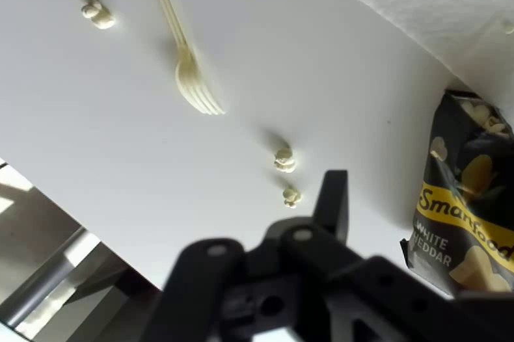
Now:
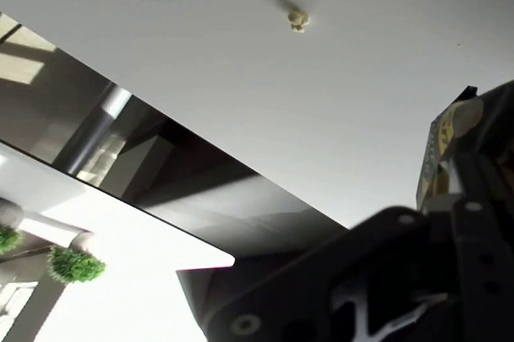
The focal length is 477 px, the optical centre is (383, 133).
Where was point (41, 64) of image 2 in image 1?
[10, 202]
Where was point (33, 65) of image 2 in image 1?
[2, 203]
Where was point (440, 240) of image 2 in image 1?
on the gripper
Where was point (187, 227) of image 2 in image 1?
out of view
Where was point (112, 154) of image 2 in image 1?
[54, 302]
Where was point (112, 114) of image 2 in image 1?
[73, 261]
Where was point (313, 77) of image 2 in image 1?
hidden
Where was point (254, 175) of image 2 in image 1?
hidden
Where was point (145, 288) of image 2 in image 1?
out of view
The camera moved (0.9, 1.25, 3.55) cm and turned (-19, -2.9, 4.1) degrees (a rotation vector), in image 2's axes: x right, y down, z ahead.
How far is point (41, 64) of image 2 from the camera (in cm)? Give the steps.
Same point in image 1: (10, 202)
Lens distortion: small
With the camera's turn undone = (10, 202) rotated by (19, 2.9, -4.1) degrees = (48, 68)
Shift in x = 48 − 41 = 7 px, too small to triangulate
Estimated depth ≈ 216.1 cm
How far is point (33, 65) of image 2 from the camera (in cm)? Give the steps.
Same point in image 1: (2, 203)
Lens distortion: small
With the camera's turn undone = (2, 203) rotated by (19, 2.9, -4.1) degrees = (41, 69)
Shift in x = 41 − 33 = 8 px, too small to triangulate
Estimated depth ≈ 219.1 cm
